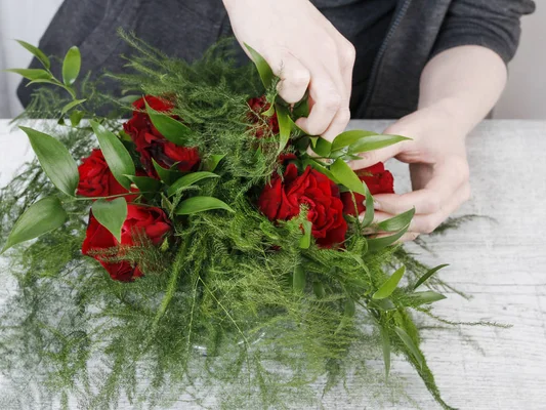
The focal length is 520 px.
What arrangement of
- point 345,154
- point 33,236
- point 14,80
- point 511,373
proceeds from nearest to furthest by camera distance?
point 33,236 < point 345,154 < point 511,373 < point 14,80

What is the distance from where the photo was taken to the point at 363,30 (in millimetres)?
803

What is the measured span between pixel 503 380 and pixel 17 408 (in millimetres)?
471

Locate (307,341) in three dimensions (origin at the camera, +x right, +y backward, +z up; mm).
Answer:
(27, -404, -107)

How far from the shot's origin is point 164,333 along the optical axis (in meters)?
0.41

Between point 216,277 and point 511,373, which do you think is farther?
point 511,373

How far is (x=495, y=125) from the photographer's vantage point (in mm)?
733

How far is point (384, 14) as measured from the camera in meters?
0.81

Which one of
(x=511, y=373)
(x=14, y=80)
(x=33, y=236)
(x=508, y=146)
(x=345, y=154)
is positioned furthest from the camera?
(x=14, y=80)

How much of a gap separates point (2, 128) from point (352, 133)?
501 mm

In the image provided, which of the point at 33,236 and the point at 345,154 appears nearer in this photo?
the point at 33,236

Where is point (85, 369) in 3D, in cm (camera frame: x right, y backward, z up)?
(-15, -43, -14)

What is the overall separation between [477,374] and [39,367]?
43 centimetres

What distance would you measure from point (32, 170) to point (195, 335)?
23cm

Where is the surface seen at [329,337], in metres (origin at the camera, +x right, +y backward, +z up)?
(0.05, -0.43, -0.11)

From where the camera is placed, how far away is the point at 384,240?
391 millimetres

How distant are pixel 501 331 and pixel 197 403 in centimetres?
33

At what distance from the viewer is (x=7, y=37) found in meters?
1.12

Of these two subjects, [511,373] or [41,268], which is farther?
[511,373]

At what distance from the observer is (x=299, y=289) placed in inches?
15.1

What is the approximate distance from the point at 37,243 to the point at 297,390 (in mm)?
267

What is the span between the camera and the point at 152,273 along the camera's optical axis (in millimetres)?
383

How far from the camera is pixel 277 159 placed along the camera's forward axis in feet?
1.28
